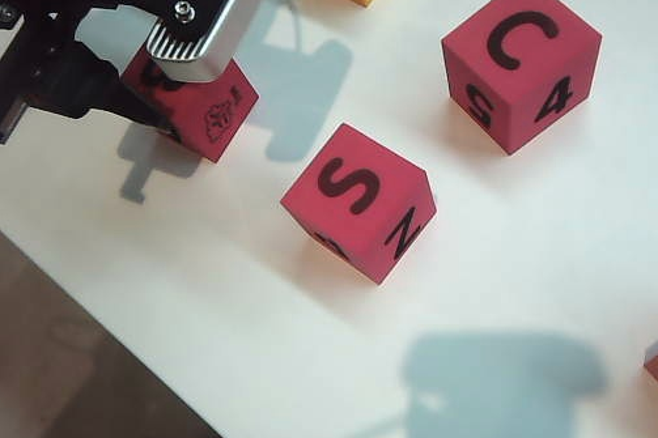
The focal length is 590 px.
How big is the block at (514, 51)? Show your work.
True size ~ 6.9 cm
Edge pixels: (481, 9), (564, 114)
Size in the image = sqrt((564 - 481)**2 + (114 - 9)**2) = 134 px
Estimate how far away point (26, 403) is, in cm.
124.6
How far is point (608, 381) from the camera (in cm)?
26.9
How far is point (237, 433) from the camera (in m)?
0.31
